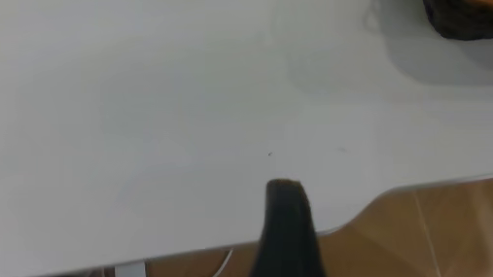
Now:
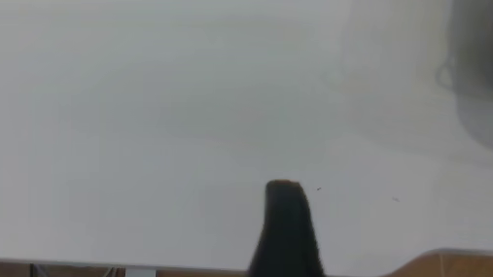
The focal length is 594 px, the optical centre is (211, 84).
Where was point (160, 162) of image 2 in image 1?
[112, 160]
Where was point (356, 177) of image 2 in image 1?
[303, 135]
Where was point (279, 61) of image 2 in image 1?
[211, 36]
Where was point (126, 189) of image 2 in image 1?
[83, 193]
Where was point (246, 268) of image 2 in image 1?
[214, 245]
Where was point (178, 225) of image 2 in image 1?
[140, 217]
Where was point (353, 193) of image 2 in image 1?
[303, 152]
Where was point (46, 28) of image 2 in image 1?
out of view
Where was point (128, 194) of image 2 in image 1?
[86, 198]
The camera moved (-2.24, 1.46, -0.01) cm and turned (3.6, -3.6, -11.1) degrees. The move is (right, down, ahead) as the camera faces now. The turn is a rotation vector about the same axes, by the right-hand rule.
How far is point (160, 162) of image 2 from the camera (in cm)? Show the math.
In image 1: (112, 160)
Lens distortion: small
Without the rotation = (112, 160) rotated by (-3.6, 3.6, 11.1) degrees = (133, 180)
Disparity in x = 133 - 160 = -27 px
Pixels from centre = 133 - 211 = -78 px
Depth = (focal length * move right - pixels from centre * move ahead) / disparity = (594 * (-2.24) - (-78) * (-0.01)) / (-27) = (-1330.56 - 0.78) / (-27) = -1331.34 / (-27) = 49.3 cm
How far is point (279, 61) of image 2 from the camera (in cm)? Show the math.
In image 1: (211, 36)
Lens distortion: small
Without the rotation = (211, 36) rotated by (-3.6, 3.6, 11.1) degrees = (254, 78)
Disparity in x = 254 - 279 = -25 px
Pixels from centre = 254 - 211 = 43 px
Depth = (focal length * move right - pixels from centre * move ahead) / disparity = (594 * (-2.24) - 43 * (-0.01)) / (-25) = (-1330.56 - (-0.43)) / (-25) = -1330.13 / (-25) = 53.2 cm
